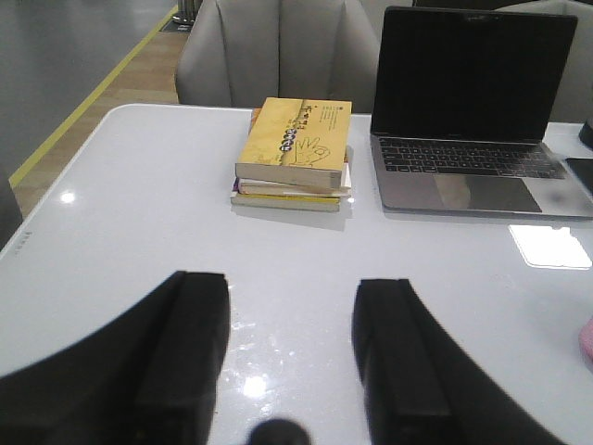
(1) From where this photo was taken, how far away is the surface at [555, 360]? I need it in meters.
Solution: ~0.460 meters
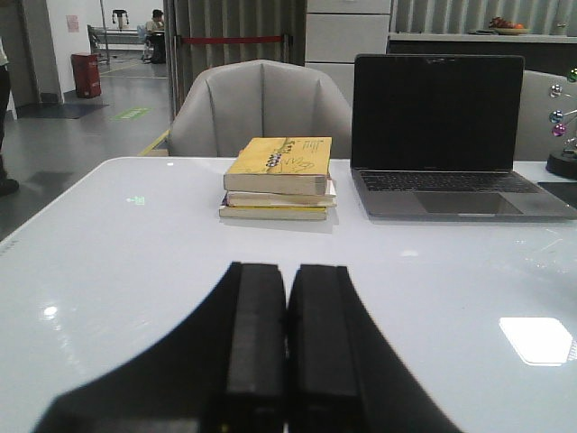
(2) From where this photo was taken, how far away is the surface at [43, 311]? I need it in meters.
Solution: ~0.427 meters
